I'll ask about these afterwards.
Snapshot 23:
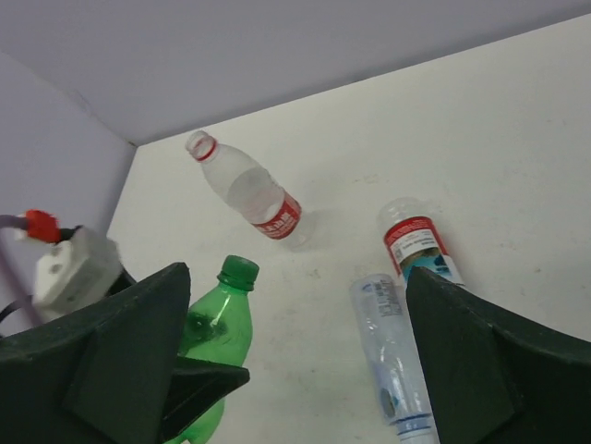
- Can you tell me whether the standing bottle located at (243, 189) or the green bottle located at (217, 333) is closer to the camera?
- the green bottle
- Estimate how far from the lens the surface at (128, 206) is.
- about 0.868 m
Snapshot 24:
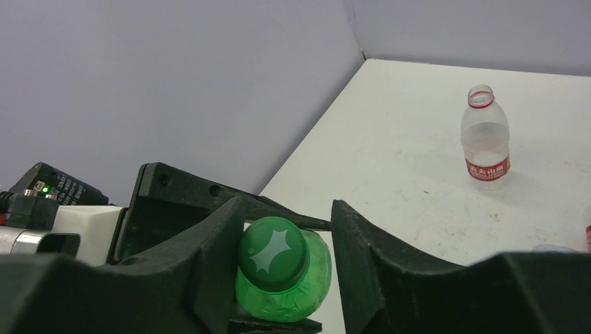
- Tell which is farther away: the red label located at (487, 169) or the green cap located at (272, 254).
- the red label
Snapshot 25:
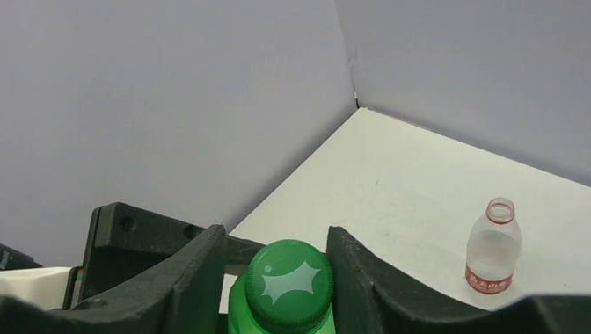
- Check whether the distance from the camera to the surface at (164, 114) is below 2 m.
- yes
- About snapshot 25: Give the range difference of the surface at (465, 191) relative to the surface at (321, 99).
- about -0.156 m
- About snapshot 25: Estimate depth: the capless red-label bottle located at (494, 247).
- about 0.497 m
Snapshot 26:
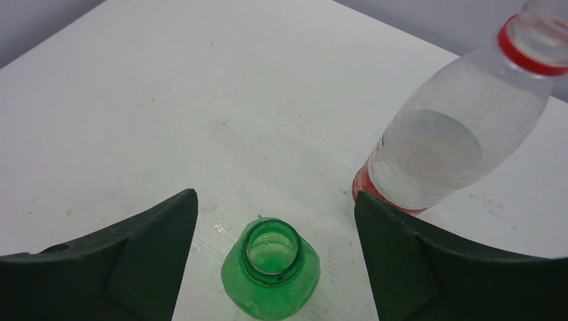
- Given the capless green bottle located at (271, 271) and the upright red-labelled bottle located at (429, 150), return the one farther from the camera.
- the upright red-labelled bottle
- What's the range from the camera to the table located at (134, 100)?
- about 0.356 m
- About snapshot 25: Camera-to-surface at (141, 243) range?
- about 0.179 m
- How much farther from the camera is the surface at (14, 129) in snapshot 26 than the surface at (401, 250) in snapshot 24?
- 0.248 m
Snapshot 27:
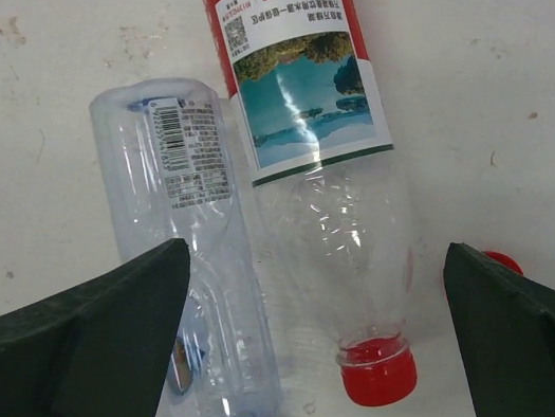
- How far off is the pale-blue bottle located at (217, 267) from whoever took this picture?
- about 0.197 m
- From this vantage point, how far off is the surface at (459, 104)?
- about 0.217 m
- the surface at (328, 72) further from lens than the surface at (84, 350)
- yes
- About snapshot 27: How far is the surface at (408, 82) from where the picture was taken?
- about 0.220 m
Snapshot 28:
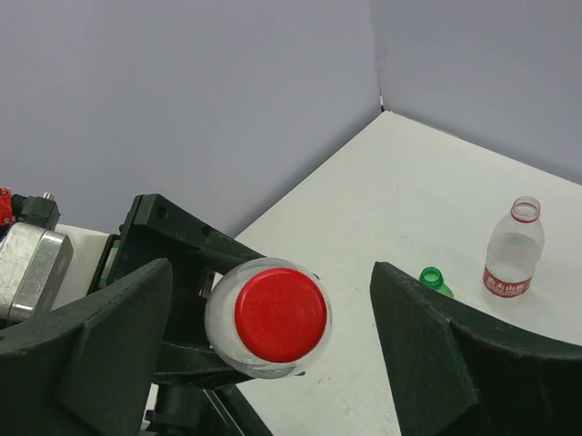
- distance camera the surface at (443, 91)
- about 0.842 m
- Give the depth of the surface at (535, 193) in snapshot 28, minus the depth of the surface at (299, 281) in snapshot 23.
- 0.192 m
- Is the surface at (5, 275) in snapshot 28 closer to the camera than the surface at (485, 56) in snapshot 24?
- yes
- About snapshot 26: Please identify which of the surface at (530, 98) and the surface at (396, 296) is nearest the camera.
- the surface at (396, 296)
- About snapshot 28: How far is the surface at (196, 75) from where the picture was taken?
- about 0.654 m
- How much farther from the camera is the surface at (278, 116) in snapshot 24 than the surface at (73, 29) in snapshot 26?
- 0.414 m
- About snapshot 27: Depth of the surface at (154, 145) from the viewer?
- about 0.187 m
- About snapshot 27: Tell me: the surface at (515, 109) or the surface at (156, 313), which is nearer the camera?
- the surface at (156, 313)
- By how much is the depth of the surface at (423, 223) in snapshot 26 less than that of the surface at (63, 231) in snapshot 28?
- 0.107 m
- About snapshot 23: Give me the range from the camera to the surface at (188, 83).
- about 0.758 m
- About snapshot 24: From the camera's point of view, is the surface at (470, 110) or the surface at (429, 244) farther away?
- the surface at (429, 244)
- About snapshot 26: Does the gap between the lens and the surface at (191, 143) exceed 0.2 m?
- yes
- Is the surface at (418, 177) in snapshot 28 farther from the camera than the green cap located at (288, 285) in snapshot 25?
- yes
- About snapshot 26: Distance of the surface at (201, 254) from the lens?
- about 0.276 m
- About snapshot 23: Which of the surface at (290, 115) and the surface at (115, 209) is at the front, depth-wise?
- the surface at (290, 115)
